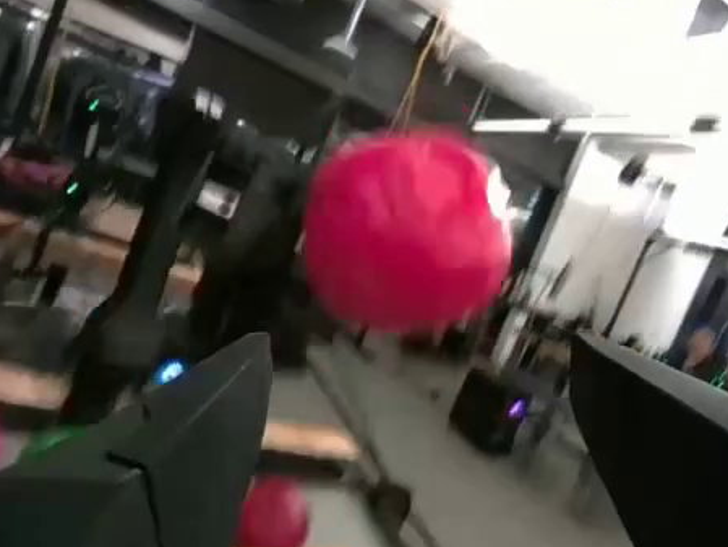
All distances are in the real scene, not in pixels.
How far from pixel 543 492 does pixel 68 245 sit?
9.593 ft

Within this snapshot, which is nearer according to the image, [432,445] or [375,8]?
[432,445]

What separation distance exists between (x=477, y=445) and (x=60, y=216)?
2.82 metres

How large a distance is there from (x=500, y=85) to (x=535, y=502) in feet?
10.50

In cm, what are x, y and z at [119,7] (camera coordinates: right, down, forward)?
(-193.9, -211.0, 420.5)

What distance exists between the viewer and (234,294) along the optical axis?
0.39 m

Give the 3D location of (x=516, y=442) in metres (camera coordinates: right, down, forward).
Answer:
(1.080, 1.191, 3.703)

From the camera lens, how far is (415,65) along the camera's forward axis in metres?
4.55

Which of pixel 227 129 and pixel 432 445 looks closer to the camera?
pixel 227 129

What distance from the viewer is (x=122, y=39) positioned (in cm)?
424.9

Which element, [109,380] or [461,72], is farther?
[461,72]

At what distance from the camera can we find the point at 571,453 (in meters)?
3.58

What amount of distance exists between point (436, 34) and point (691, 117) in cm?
212.7

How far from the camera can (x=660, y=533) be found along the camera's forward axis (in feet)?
0.25

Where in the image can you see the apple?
(406, 226)

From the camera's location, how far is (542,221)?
4.57 metres

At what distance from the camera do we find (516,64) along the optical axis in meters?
3.92

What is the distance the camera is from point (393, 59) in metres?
4.55
